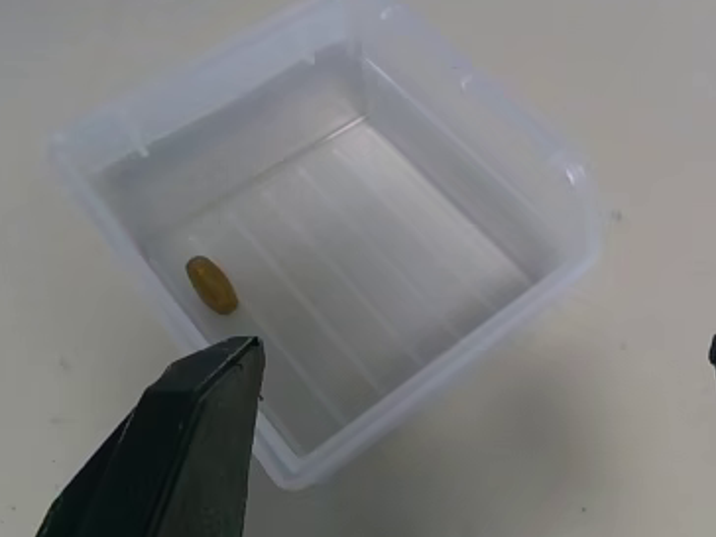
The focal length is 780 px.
what is distance of the spot at pixel x=543, y=73 to the camera
A rough figure will do.
281 mm
The spot at pixel x=339, y=278 is how far from the camera? A rough figure will do.
239 mm
Along the viewing direction, how far away is the spot at pixel x=6, y=237? A rough figure will do.
259 mm
From where this photo was taken, how far away is the spot at pixel x=573, y=240? A rough figure will do.
231 mm
